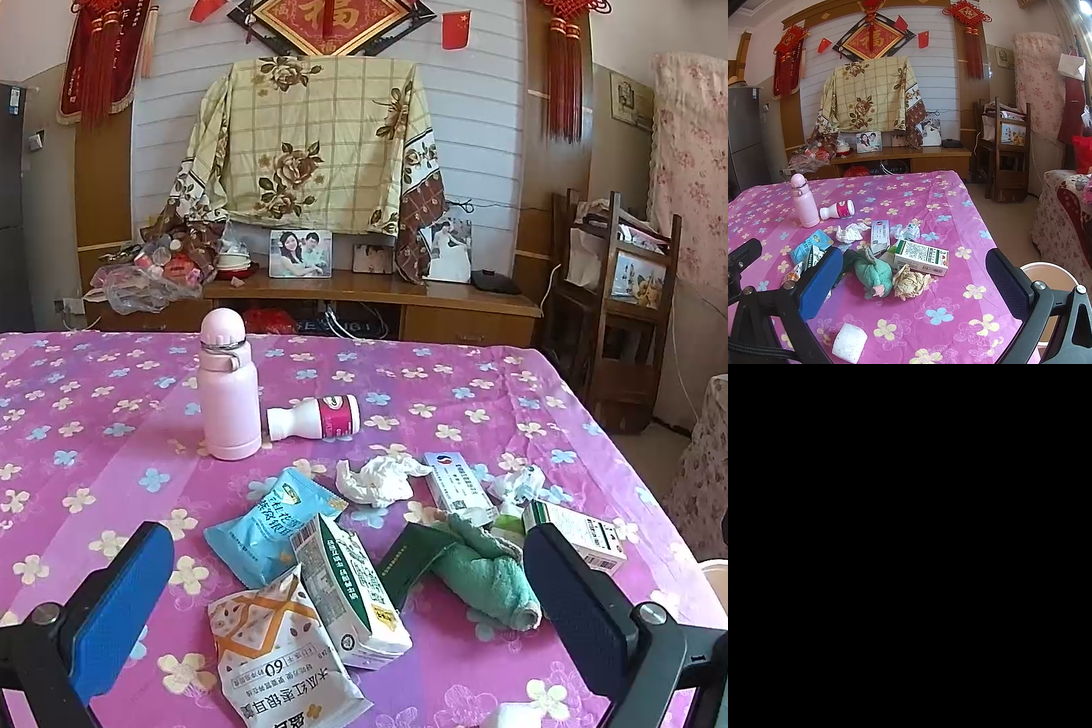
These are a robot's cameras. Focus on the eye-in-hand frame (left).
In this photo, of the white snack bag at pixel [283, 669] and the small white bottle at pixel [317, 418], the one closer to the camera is the white snack bag.
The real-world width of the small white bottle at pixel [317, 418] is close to 5.0 cm.
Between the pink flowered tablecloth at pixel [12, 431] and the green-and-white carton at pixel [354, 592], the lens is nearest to the green-and-white carton.
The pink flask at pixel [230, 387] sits 41.8 cm from the camera.
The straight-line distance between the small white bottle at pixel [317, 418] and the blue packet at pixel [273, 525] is 16.9 cm.
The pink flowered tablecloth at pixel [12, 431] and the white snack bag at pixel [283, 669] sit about 54.2 cm from each other.
